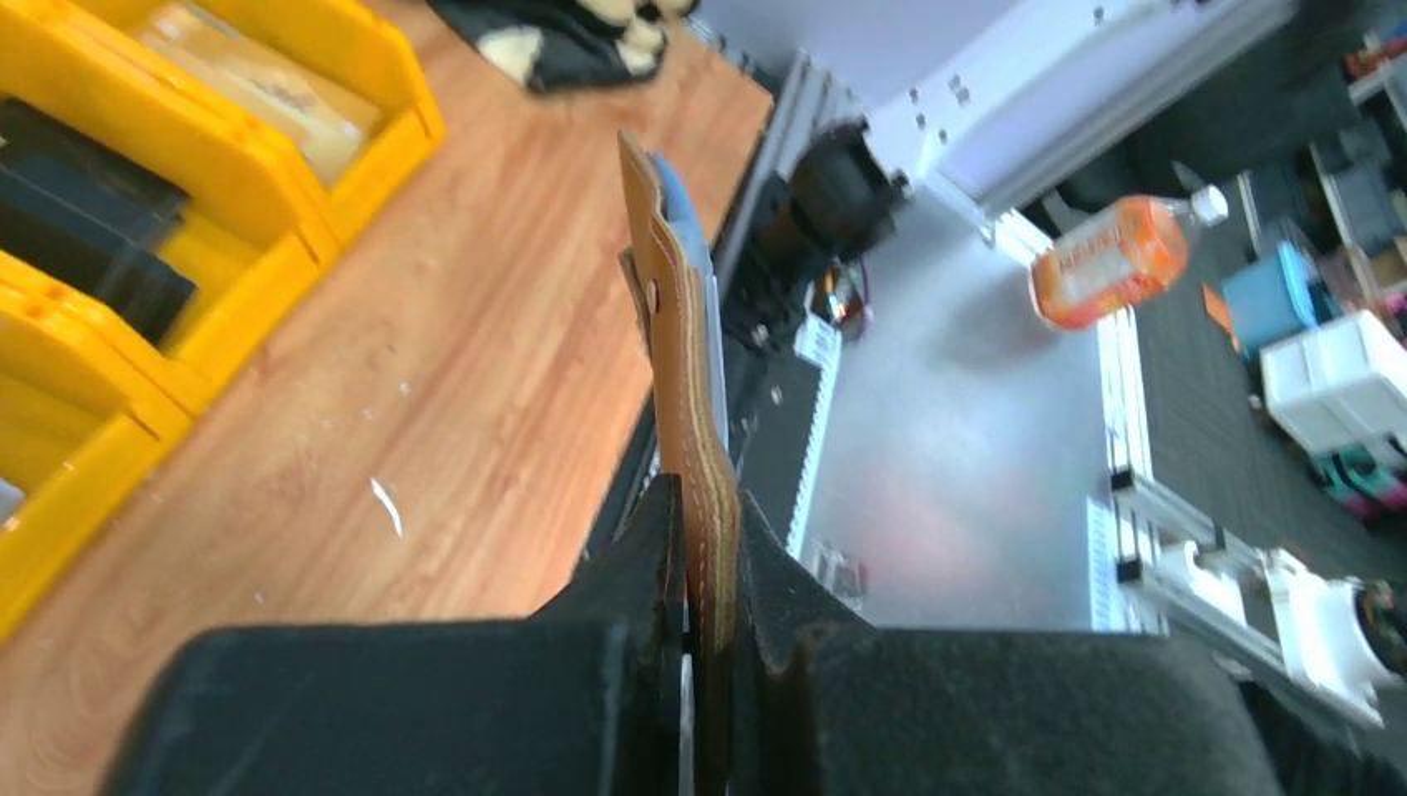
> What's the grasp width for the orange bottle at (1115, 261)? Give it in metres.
0.105 metres.
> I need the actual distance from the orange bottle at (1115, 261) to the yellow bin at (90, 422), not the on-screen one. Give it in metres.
0.851 metres.
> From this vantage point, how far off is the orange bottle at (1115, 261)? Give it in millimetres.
758 millimetres.
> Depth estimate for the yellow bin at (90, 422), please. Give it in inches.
12.9 inches.
